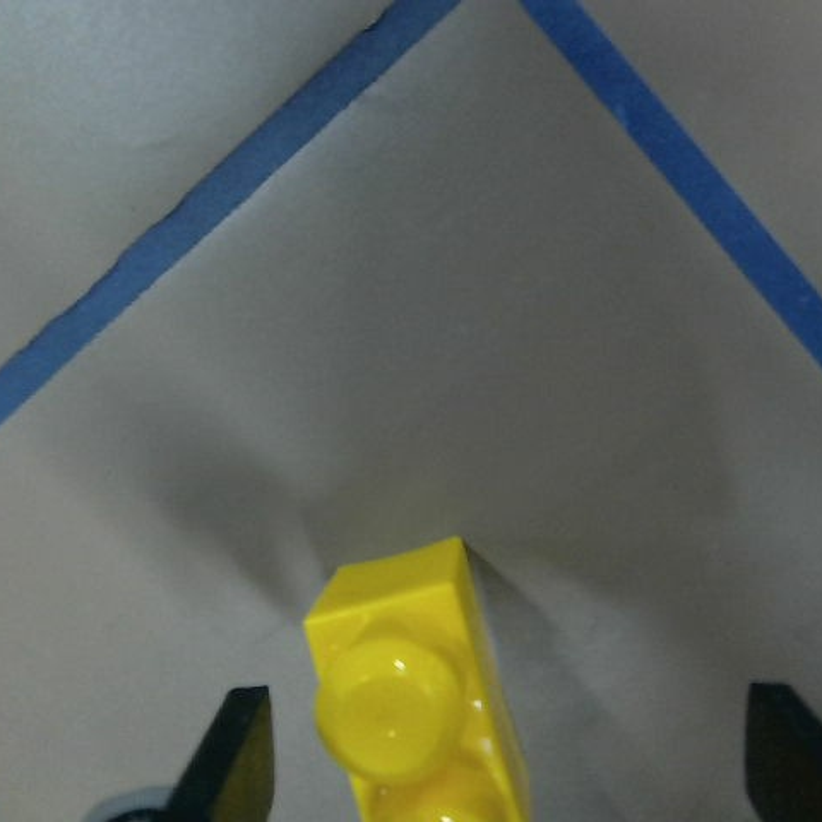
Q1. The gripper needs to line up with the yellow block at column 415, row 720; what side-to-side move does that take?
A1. 0.7 in to the left

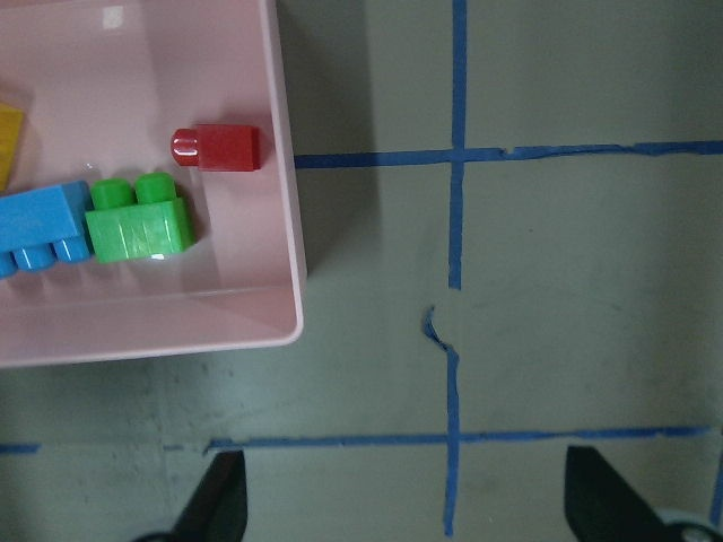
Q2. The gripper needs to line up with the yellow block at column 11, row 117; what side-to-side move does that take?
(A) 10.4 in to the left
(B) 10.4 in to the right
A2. A

